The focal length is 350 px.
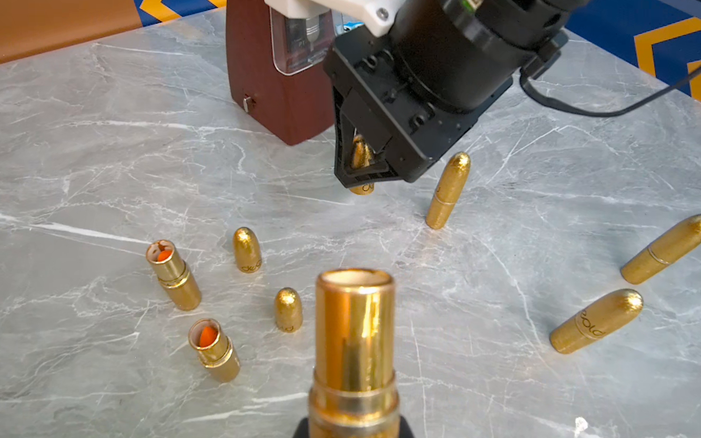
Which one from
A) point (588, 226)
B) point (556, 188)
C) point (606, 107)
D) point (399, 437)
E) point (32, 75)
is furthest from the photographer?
point (606, 107)

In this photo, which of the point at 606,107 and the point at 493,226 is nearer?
the point at 493,226

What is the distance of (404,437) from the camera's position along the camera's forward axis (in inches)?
2.82

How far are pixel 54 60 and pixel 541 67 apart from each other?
19.35 inches

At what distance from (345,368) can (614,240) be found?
35.2 cm

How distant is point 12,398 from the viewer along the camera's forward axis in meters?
0.210

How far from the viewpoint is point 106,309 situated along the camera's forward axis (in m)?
0.246

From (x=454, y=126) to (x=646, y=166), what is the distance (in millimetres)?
349

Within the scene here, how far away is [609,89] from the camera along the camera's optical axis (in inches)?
18.36

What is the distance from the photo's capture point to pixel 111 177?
0.313m

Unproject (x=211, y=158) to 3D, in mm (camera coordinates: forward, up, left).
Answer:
(336, 53, 131)

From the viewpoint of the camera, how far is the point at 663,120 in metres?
0.436

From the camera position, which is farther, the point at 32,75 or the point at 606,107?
the point at 606,107

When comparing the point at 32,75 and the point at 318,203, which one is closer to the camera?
the point at 318,203

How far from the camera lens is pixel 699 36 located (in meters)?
0.502

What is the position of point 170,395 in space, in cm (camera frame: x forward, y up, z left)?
(21.8, -10.3, 11.2)

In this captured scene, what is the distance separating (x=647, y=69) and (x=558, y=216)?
0.414 meters

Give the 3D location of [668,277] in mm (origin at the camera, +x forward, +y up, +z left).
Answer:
(302, -48, -276)

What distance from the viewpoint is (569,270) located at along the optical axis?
0.979 feet

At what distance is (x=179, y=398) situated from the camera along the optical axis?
0.218 meters

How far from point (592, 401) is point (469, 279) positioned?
11.0 cm

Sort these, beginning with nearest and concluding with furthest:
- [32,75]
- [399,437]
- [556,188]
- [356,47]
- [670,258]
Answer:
1. [399,437]
2. [356,47]
3. [670,258]
4. [556,188]
5. [32,75]

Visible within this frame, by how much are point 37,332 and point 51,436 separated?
67 millimetres
